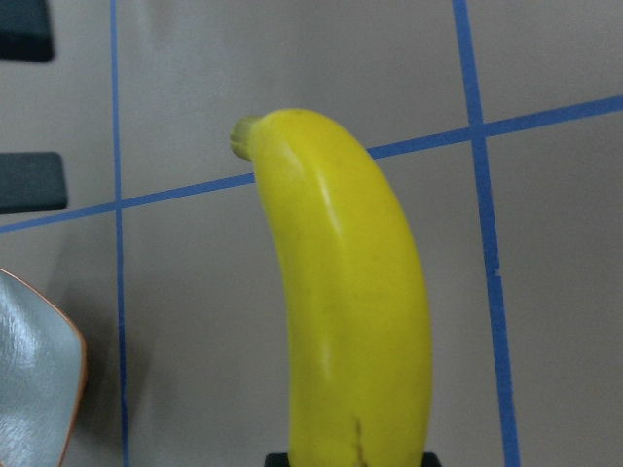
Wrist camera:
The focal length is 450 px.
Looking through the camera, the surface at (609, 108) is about 29.0 centimeters away.
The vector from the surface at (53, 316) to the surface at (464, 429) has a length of 43.2 centimeters.
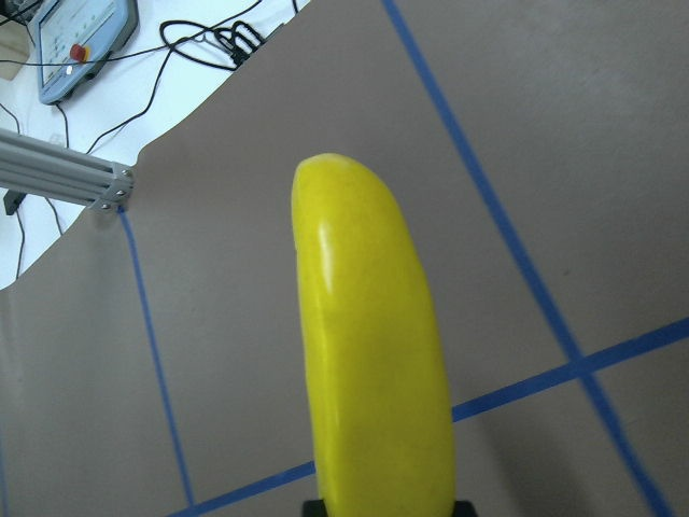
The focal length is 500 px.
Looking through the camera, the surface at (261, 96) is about 50.4 centimeters away.
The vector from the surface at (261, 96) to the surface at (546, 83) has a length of 27.8 centimeters.
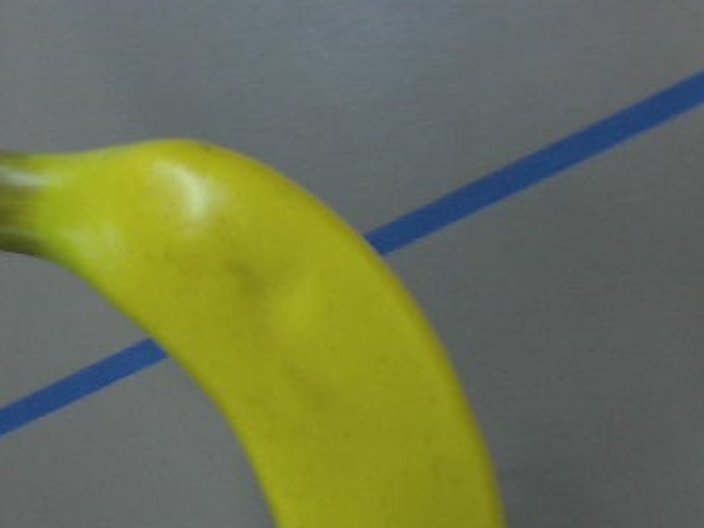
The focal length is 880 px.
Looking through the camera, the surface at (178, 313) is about 13.3 centimeters away.
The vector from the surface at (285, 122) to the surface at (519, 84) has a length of 8.8 centimeters.
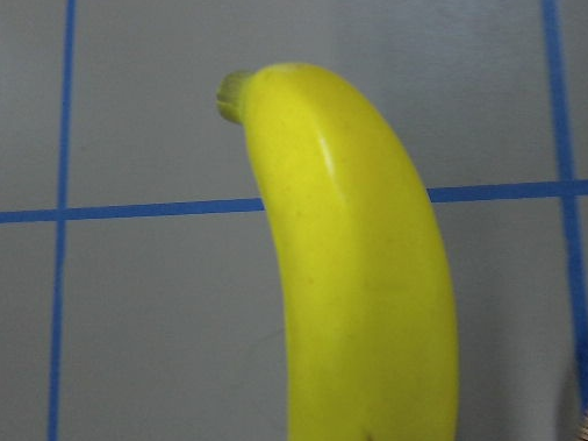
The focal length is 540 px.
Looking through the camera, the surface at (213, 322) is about 41.8 centimeters away.
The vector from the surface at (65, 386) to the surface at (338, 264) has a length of 40.7 centimeters.
